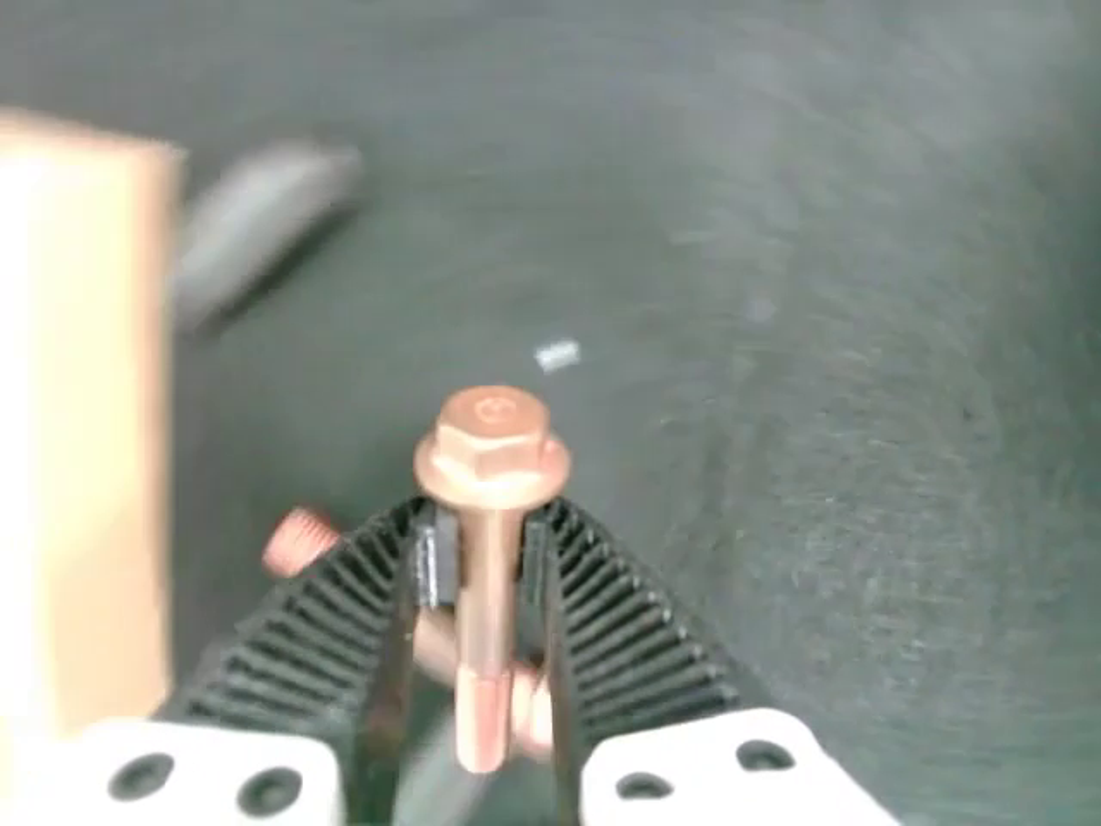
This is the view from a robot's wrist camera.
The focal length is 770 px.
The blurred dark sleeve seen at (x=258, y=215) is how far from the copper bolt seen at (x=487, y=570) in m? Round it. Answer: 0.08 meters
Tell me if the blurred dark sleeve would slide into a 0.05 meters opening without touching the sides. Answer: Yes
Camera distance of the copper bolt in m? Round it. Answer: 0.13 meters
